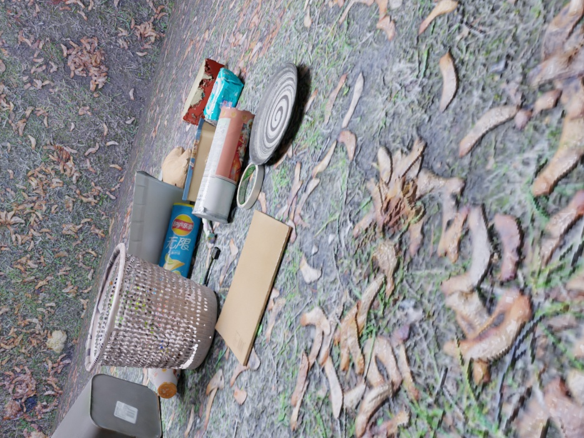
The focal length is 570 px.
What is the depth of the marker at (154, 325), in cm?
126.1
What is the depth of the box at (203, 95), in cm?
149.0
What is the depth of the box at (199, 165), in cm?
120.9
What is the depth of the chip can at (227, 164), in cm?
109.7
